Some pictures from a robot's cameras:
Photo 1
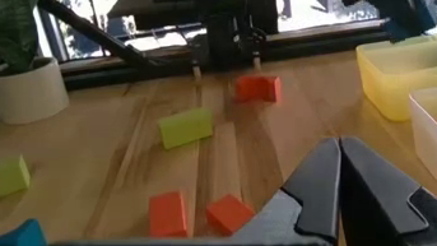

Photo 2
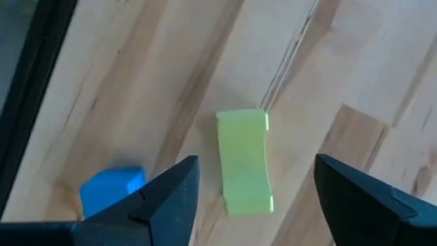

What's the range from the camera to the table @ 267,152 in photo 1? 47.6 cm.
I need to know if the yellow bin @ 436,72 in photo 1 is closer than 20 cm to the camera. No.
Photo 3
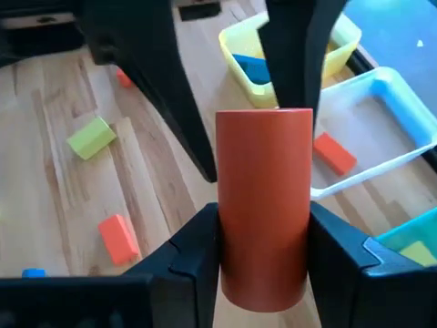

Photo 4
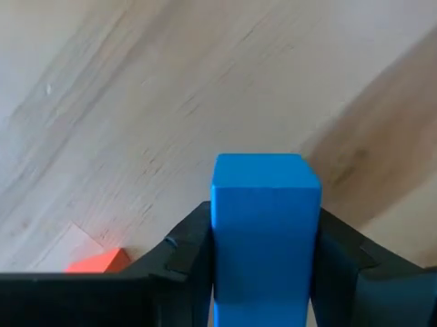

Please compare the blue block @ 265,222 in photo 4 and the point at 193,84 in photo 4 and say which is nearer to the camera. The blue block @ 265,222 in photo 4.
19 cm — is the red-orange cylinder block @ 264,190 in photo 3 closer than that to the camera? Yes.
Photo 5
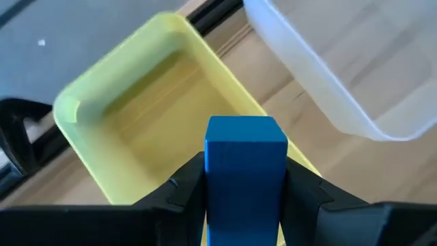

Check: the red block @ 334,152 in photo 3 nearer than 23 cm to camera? No.
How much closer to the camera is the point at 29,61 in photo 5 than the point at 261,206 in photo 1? 14.2 cm.
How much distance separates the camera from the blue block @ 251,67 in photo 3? 47.7 cm.
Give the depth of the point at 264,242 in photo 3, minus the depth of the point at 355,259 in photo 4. 2.0 cm.
